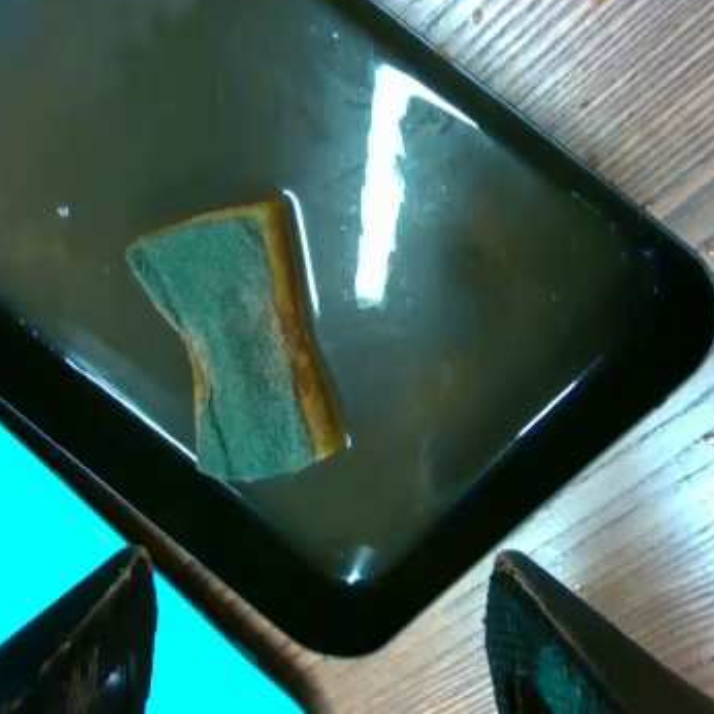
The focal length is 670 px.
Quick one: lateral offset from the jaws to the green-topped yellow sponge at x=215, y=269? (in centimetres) 3.5 to the left
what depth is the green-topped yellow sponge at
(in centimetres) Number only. 22.5
